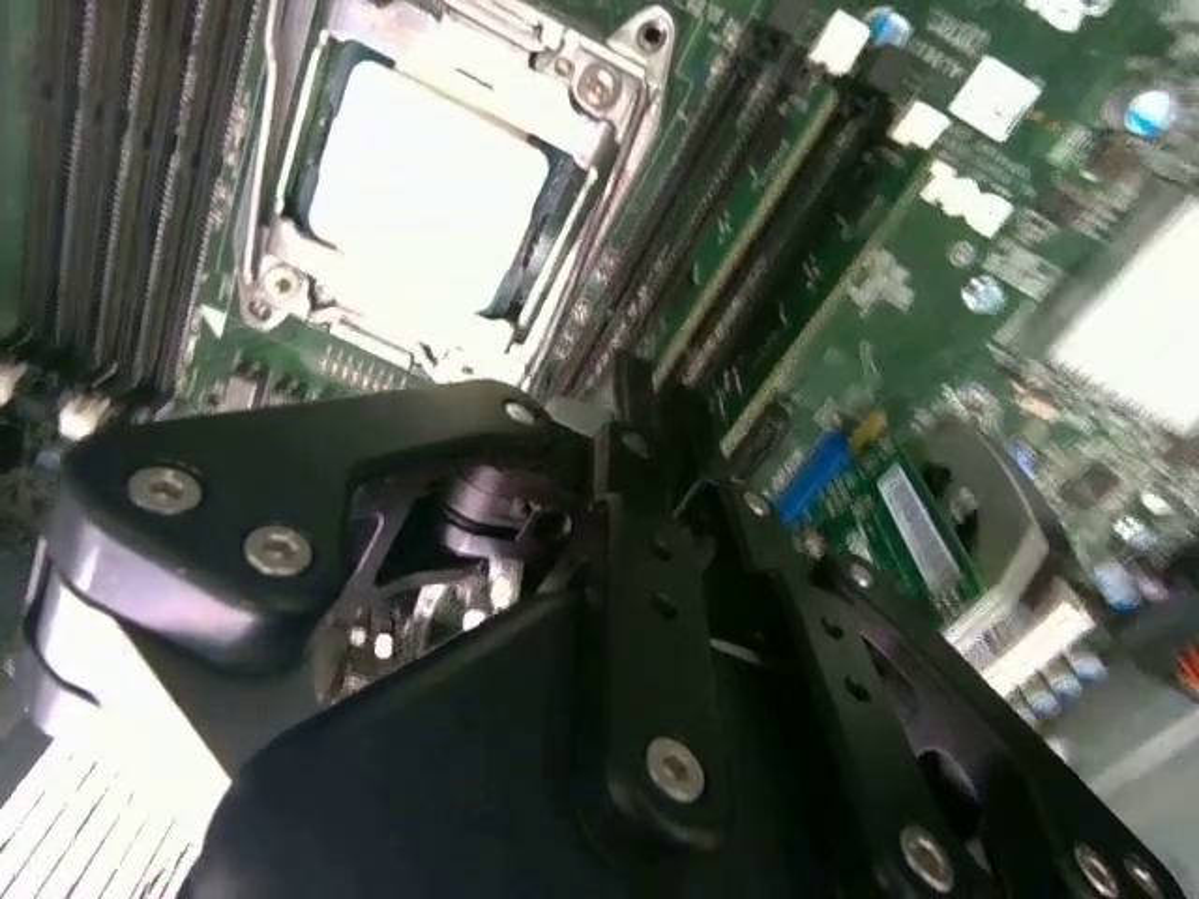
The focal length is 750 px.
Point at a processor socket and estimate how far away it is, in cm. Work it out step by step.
Position in the image: (463, 141)
Edge pixels: (268, 119), (616, 212)
Span in pixels = √((616 − 268)² + (212 − 119)²) = 360 px
Real span ≈ 7.5 cm
Distance = focal length × real span ÷ span in pixels = 750 × 7.5 ÷ 360 = 15.6 cm
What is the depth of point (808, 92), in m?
0.14
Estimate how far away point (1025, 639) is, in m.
0.21
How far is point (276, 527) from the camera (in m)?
0.07
